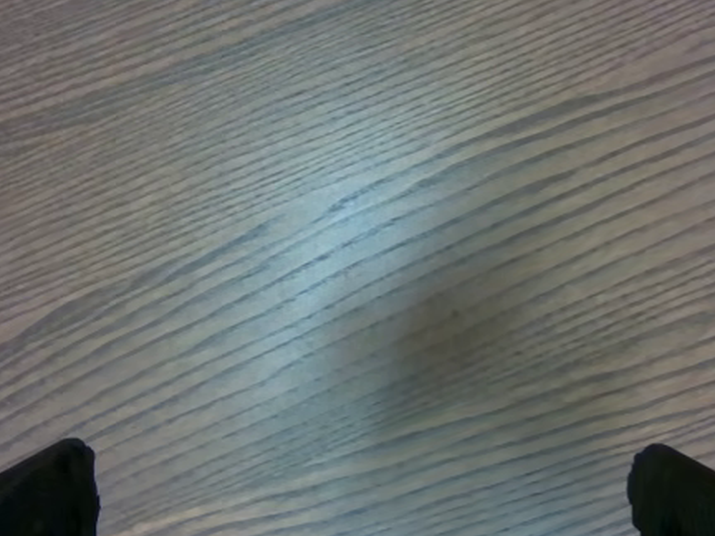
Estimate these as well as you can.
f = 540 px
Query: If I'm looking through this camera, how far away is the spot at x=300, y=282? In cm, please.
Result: 26.7
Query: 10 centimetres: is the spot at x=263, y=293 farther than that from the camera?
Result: Yes.
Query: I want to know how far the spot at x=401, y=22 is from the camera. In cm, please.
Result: 26.0
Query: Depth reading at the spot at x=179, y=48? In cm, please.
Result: 27.0
